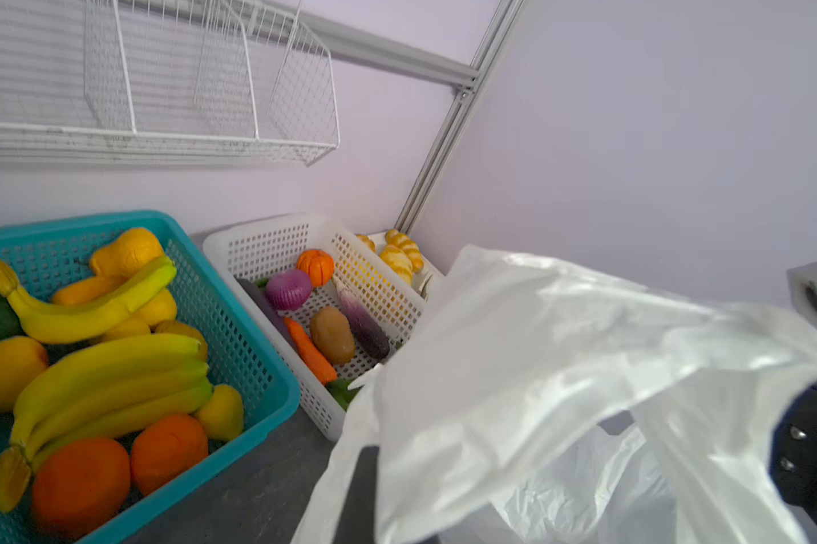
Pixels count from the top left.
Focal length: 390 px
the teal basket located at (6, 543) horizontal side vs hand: left
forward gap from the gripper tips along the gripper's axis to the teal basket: 10 cm
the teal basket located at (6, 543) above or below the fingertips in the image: below
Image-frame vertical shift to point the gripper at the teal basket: down
